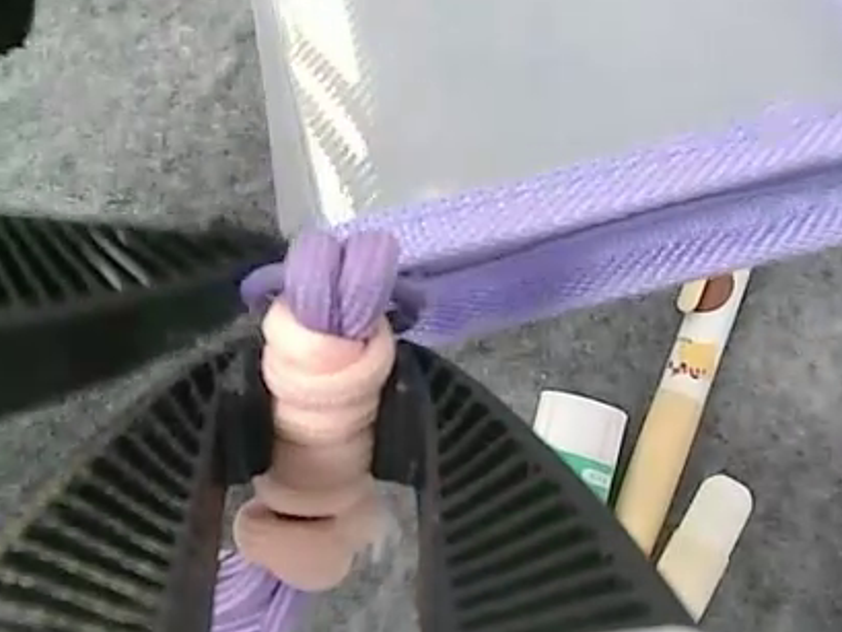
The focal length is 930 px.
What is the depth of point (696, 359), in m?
0.22
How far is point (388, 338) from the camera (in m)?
0.13
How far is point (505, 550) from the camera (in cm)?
9.1
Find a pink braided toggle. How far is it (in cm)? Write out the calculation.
Location: (311, 513)
Edges: (297, 587), (334, 336)
Apparent size = sqrt((334 - 297)^2 + (587 - 336)^2) = 254 px
True size: about 3.5 cm
Depth = focal length * true size / apparent size = 930 * 3.5 / 254 = 12.8 cm
